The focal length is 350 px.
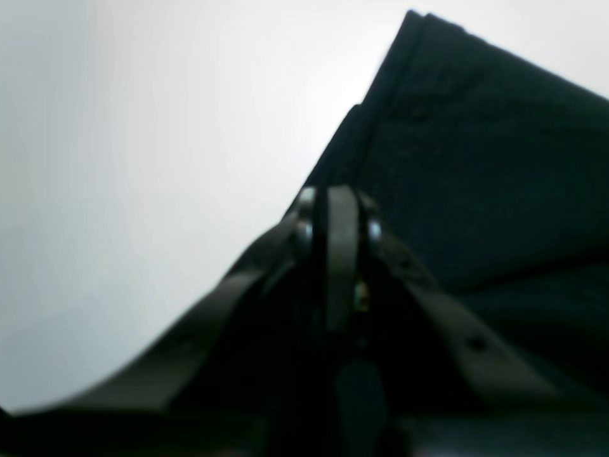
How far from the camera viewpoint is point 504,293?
14.4 cm

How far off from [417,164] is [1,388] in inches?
7.65

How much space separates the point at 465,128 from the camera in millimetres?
153

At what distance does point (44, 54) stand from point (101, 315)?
0.125 metres

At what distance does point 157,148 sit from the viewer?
15.7 cm

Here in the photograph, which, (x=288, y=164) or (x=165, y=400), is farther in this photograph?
(x=288, y=164)

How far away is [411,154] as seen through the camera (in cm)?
15.1

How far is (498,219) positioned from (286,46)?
0.124m

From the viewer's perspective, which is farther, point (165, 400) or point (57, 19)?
point (57, 19)

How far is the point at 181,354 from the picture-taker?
2.34 inches

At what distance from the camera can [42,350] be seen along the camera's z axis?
5.71 inches

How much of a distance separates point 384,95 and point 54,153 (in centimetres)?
14.9

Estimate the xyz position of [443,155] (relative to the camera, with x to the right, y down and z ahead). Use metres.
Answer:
(0.063, -0.033, 0.151)

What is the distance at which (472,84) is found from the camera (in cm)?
15.4

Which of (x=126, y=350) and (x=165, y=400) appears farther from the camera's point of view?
(x=126, y=350)

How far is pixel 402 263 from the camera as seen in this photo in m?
0.089

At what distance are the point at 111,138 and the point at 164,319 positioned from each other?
8.4 cm

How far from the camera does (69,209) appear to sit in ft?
0.508

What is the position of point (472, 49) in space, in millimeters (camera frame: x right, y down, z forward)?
(79, -84, 156)

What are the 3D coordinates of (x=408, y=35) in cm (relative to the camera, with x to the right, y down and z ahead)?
(4.9, -9.1, 15.9)

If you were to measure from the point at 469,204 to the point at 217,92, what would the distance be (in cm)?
12.3
